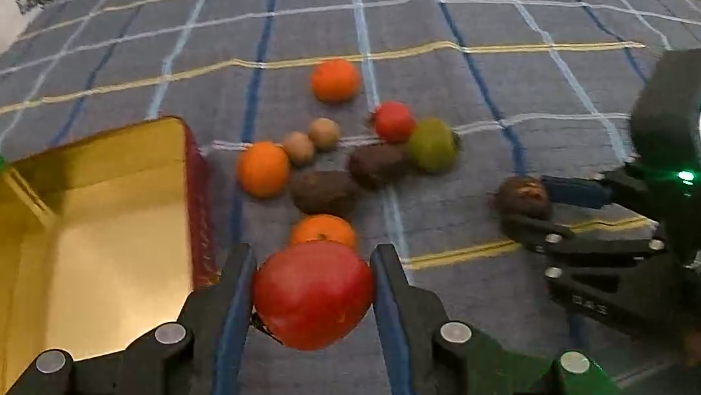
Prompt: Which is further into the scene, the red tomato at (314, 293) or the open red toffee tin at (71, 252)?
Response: the open red toffee tin

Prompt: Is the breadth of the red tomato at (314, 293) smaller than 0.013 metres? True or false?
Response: false

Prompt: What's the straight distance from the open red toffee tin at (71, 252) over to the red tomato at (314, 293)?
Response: 25.5 centimetres

